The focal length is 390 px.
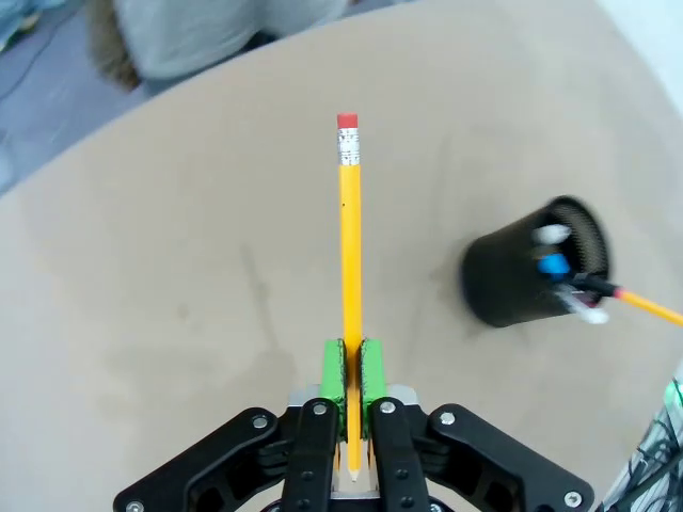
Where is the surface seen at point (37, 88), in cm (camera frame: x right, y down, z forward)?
(-129.5, -74.2, 116.1)

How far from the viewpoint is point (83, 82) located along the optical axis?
1214 millimetres

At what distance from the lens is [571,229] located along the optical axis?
0.810 ft

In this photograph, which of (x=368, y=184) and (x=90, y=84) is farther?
(x=90, y=84)

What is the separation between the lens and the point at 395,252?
11.86 inches

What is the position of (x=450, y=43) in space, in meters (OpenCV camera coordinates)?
(0.121, -0.241, 0.368)

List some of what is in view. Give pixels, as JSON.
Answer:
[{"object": "yellow pencil", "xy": [349, 228]}]

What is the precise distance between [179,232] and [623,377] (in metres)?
0.463

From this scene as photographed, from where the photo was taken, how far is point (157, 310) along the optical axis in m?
0.251

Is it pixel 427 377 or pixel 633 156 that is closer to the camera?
pixel 427 377

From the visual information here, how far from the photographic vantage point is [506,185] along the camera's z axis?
34.3cm

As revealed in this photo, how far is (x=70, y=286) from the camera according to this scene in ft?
0.780

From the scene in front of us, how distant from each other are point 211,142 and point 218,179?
3.3 centimetres

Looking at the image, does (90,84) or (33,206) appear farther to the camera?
(90,84)

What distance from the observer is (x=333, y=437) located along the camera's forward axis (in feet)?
0.303

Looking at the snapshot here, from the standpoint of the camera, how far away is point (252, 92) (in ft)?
0.992

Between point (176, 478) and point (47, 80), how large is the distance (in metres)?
1.840

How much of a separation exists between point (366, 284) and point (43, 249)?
257 millimetres
